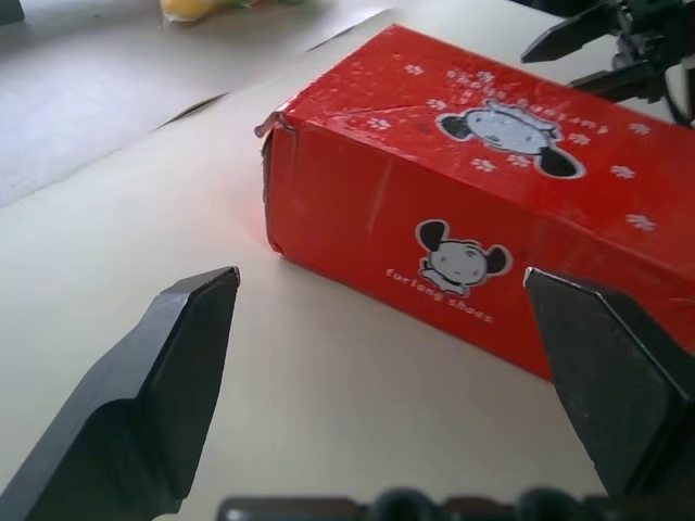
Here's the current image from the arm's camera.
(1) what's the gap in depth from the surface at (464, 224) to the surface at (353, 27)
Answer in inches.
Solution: 11.6 inches
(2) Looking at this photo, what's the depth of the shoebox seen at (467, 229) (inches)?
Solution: 7.1 inches
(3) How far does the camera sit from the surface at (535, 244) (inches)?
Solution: 6.8 inches
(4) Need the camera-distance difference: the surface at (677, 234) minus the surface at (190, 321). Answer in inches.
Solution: 3.9 inches
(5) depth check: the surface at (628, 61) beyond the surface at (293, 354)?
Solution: yes
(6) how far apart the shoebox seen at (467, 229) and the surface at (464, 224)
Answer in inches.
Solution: 0.1 inches
